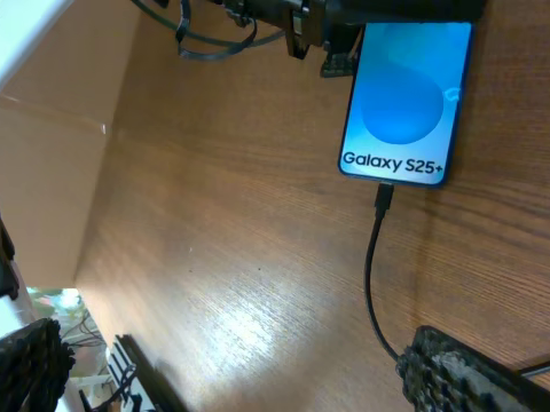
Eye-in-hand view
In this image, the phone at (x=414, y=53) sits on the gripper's right.
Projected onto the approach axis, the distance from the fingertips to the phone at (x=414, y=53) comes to 23.3 centimetres.
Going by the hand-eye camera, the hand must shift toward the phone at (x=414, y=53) up.
